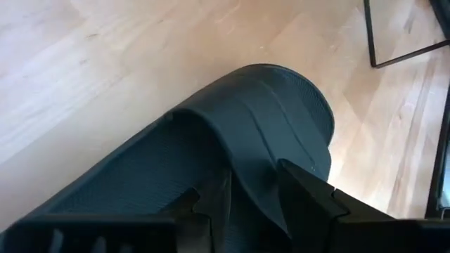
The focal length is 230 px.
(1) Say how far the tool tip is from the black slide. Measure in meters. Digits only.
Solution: 0.028
